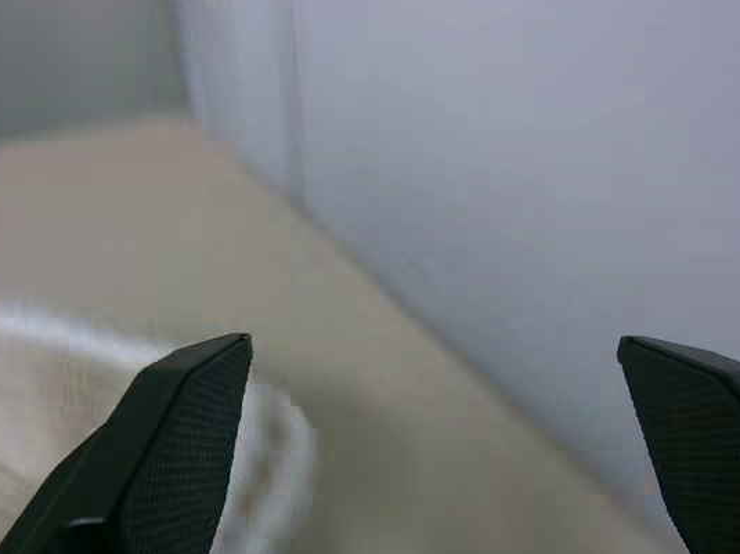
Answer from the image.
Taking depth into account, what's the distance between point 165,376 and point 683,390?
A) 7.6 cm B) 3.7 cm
A) 7.6 cm

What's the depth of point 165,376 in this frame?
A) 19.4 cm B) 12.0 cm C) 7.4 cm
C) 7.4 cm

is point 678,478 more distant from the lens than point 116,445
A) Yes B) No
A) Yes

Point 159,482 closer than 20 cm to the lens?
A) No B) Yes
B) Yes

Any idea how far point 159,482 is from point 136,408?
1.0 cm.

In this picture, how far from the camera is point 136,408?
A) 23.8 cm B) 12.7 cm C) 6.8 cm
C) 6.8 cm

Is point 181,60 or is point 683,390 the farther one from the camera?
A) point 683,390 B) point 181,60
B) point 181,60

